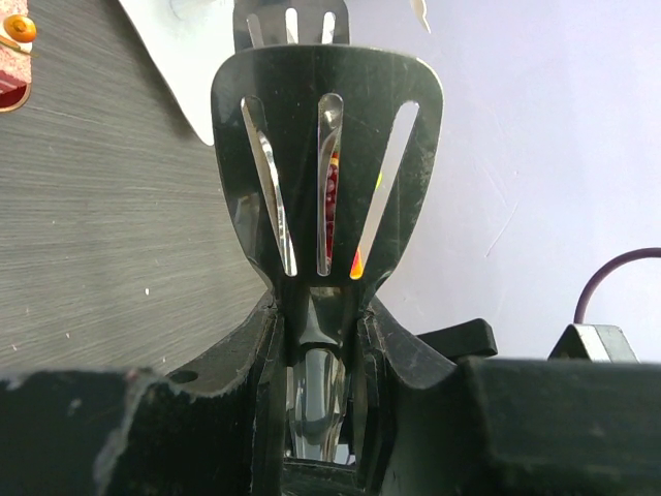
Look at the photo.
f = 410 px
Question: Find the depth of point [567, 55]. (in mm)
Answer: The camera is 724 mm from point [567, 55].

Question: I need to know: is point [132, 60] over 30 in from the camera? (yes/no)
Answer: No.

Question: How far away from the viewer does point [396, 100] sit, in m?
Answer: Close to 0.089 m.

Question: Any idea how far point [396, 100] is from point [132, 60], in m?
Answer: Estimated: 0.375 m.

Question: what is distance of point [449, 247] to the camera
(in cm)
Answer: That's 80.6 cm.

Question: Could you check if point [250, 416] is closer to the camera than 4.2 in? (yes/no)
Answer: Yes.

